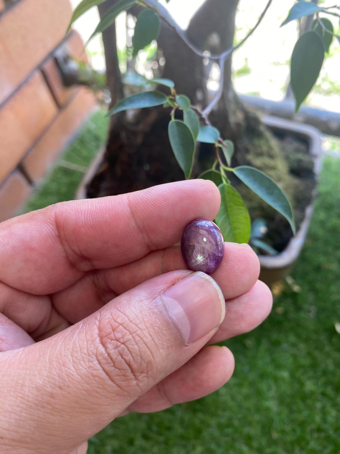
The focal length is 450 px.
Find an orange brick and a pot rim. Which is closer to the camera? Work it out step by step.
Orange brick: pixel (59, 135), depth ≈ 76.4 cm
Pot rim: pixel (304, 226), depth ≈ 51.8 cm
Compare the depths: 51.8 < 76.4
Answer: pot rim
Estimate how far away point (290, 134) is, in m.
0.641
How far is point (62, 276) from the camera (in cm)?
40.4
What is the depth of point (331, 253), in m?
0.643
